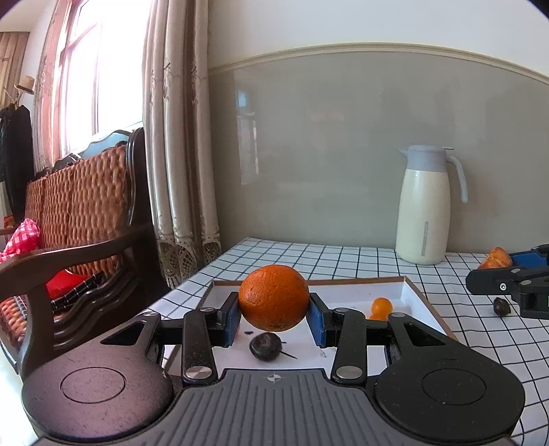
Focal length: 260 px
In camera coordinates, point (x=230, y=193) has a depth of 0.780 metres.
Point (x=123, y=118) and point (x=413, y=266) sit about 1.330 metres from each other.
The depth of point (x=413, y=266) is 0.522 metres.
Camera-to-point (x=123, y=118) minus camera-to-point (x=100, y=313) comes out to 0.401 metres.
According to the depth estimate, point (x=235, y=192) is 0.773 metres from the camera.
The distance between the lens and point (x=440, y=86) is 0.481 metres.
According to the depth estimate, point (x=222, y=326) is 0.102 metres from the camera.
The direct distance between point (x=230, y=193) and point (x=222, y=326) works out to 0.709 metres.
